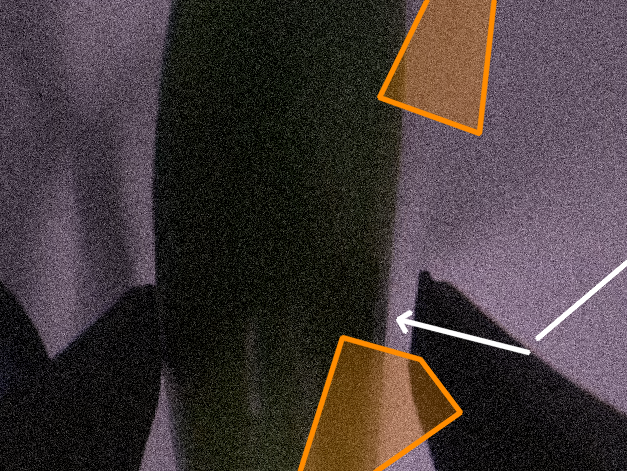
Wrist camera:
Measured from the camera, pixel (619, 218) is 14cm away.
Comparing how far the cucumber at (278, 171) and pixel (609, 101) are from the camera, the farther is pixel (609, 101).
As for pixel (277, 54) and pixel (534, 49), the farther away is pixel (534, 49).
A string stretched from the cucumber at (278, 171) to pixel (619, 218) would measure 9cm.
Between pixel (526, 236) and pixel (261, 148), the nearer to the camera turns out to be pixel (261, 148).
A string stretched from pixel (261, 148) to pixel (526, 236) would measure 8cm.
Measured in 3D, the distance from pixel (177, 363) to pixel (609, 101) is 11cm.
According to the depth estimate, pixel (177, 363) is 12cm from the camera.
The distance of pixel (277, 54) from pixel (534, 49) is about 6cm.
